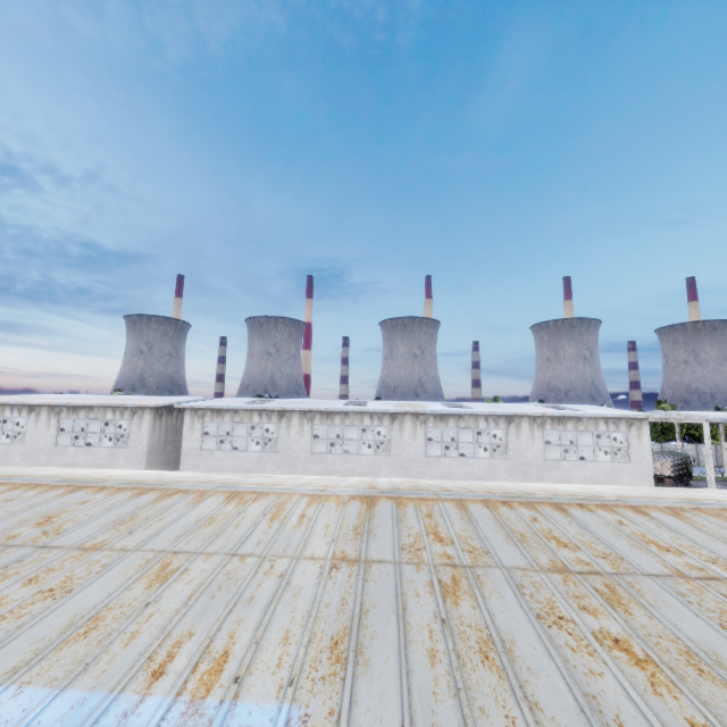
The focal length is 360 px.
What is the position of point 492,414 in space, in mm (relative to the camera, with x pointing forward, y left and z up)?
(24875, -8823, -3459)

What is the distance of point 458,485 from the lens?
41.1ft

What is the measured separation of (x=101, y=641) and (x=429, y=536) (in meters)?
5.13

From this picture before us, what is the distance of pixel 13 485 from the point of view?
9.57 m

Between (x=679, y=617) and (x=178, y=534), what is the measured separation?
26.2 ft

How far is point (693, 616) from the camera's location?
4805 mm

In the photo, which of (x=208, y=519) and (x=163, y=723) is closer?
(x=163, y=723)

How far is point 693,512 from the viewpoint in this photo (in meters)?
8.40

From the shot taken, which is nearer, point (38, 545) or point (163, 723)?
point (163, 723)

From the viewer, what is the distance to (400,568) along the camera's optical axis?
19.2 feet

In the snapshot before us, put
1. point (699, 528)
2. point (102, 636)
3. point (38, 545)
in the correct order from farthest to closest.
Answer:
1. point (699, 528)
2. point (38, 545)
3. point (102, 636)

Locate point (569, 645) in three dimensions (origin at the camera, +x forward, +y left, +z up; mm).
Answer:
(4254, -2413, -3303)

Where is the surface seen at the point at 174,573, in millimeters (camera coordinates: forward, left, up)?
(5629, 2929, -3245)

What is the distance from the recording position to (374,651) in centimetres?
412

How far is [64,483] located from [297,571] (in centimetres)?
815

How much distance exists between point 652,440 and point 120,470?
80.9 meters

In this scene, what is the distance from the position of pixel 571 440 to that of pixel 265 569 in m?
35.8

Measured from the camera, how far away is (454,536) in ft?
23.0

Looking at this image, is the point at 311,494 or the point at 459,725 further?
the point at 311,494

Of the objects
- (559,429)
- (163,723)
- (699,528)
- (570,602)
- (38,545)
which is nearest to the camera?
(163,723)

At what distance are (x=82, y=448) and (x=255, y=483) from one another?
2355cm

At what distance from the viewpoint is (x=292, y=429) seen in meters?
25.9

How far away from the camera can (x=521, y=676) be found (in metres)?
3.82
